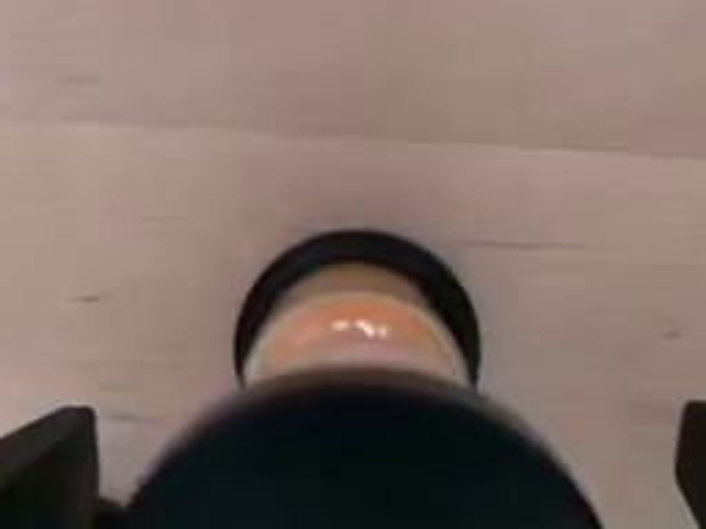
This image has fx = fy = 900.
* **camera-to-point x=442, y=436 distance:** 2.8 inches.
* **real distance point x=442, y=436 to point x=100, y=130:** 4.6 inches.
* **proximity winner point x=605, y=491 vs point x=500, y=447:** Point x=500, y=447.
* **camera range to point x=34, y=191:** 6.7 inches.
* **camera range to point x=100, y=130:** 6.6 inches.
* **point x=481, y=122 depth estimate:** 6.5 inches.
* **d(point x=500, y=447, point x=370, y=489):** 0.4 inches.
* **point x=370, y=489 depth from viewpoint:** 2.9 inches.
